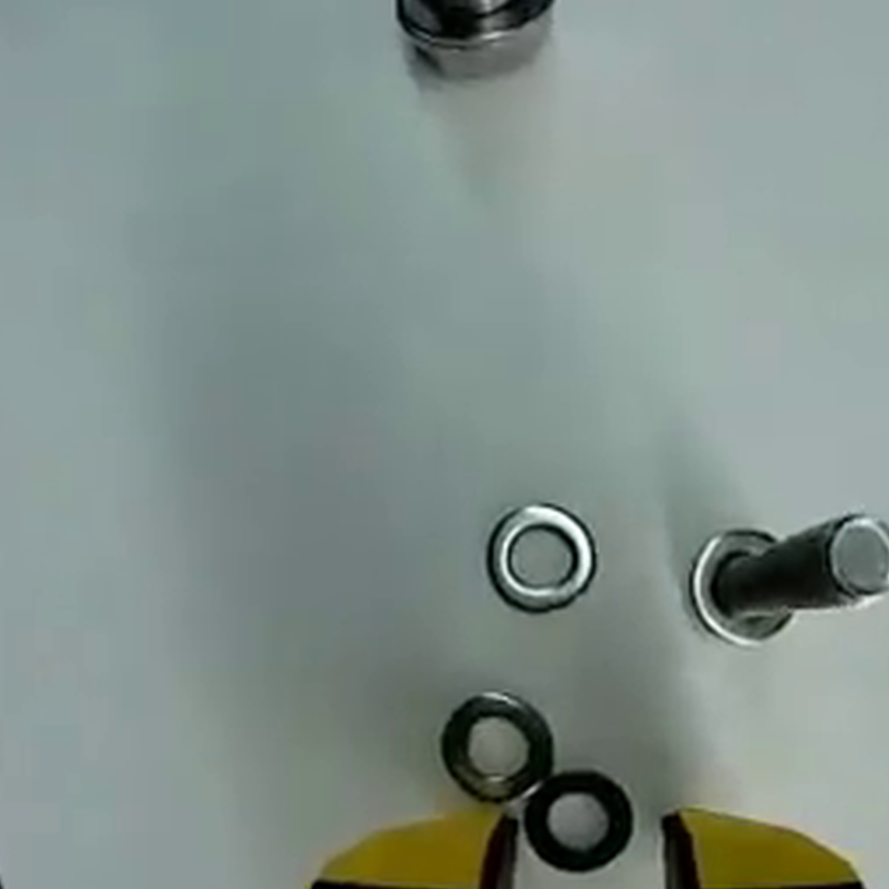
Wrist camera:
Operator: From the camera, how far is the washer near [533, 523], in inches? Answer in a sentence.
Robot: The washer near [533, 523] lies at roughly 5.3 in from the camera.
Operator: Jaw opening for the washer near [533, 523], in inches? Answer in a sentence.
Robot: The washer near [533, 523] measures 0.8 in across.
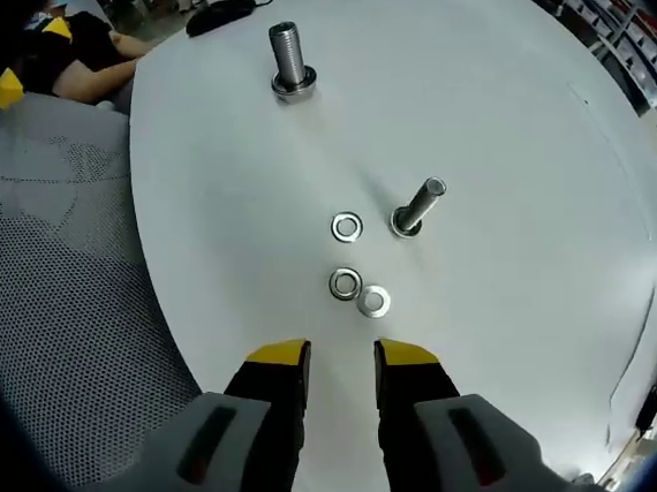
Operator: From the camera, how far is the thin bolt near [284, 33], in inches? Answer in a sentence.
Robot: The thin bolt near [284, 33] lies at roughly 4.4 in from the camera.
